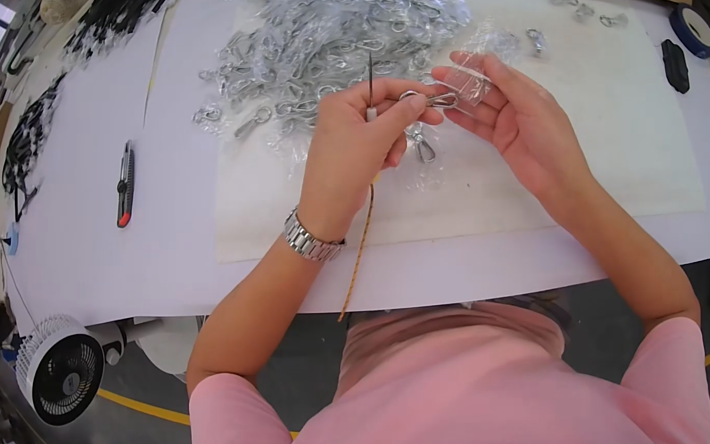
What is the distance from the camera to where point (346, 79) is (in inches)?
13.37

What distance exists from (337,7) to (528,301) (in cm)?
50.2

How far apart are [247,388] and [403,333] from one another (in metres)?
0.230

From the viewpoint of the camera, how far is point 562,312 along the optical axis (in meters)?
0.420

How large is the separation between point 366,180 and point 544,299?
36.4 centimetres

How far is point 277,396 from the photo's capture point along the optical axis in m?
1.088

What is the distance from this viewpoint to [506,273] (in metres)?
0.317

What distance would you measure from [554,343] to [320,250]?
40.9 cm

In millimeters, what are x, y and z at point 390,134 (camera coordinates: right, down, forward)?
(29, -74, 257)

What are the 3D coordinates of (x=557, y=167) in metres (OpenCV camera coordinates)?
(0.162, -0.048, 0.217)

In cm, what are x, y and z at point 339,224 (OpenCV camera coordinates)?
(-1.3, 0.2, 26.5)

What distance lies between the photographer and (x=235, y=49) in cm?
42.1

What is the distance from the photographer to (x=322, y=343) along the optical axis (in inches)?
42.91

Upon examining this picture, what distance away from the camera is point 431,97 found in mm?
275

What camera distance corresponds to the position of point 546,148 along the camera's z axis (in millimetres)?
220

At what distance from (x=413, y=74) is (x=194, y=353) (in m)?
0.418

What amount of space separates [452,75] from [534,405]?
30.4cm

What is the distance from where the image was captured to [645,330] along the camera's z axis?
0.792 feet
